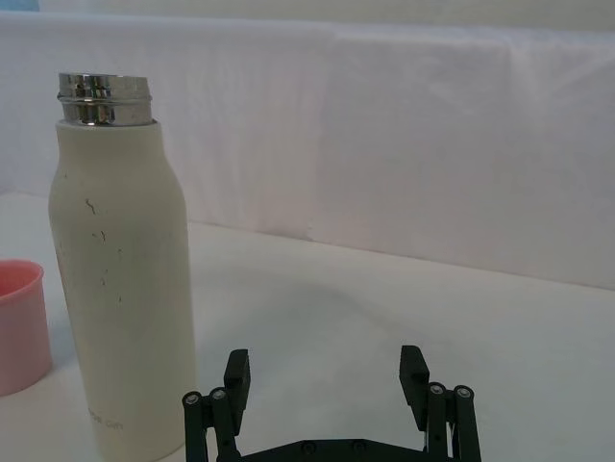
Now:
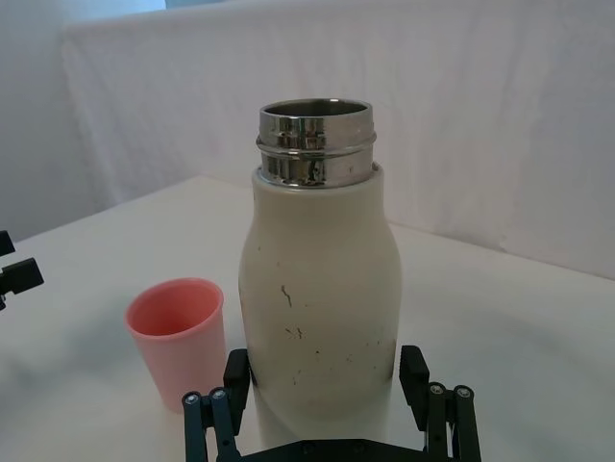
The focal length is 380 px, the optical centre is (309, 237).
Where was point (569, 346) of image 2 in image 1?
[350, 295]
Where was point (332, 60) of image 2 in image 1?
[154, 78]
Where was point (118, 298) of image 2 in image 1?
out of view
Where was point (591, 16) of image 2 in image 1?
[341, 62]
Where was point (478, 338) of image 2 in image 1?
[285, 298]
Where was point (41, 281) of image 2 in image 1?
out of view
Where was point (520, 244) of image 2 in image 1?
[321, 233]
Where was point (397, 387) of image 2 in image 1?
[218, 340]
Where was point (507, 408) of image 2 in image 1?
[303, 338]
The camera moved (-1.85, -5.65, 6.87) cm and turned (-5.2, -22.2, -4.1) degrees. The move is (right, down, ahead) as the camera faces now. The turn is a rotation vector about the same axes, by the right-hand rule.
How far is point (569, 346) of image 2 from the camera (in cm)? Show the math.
Same point in image 1: (350, 295)
Lens distortion: small
Without the rotation = (350, 295) rotated by (5.2, 22.2, 4.1) degrees = (509, 274)
Shift in y = 274 − 346 = -72 px
Pixels from centre = 274 − 237 = 37 px
Depth = (focal length × move down − pixels from centre × move ahead) / shift = (380 × (-5.65) − 37 × 6.87) / (-72) = (-2147 − 254.19) / (-72) = -2401.19 / (-72) = 33.3 cm
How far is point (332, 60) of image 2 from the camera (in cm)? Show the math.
Same point in image 1: (154, 78)
Lens distortion: small
Without the rotation = (154, 78) rotated by (5.2, 22.2, 4.1) degrees = (318, 43)
Shift in y = 43 − 60 = -17 px
Pixels from centre = 43 − 237 = -194 px
Depth = (focal length × move down − pixels from centre × move ahead) / shift = (380 × (-5.65) − (-194) × 6.87) / (-17) = (-2147 − (-1332.78)) / (-17) = -814.22 / (-17) = 47.9 cm
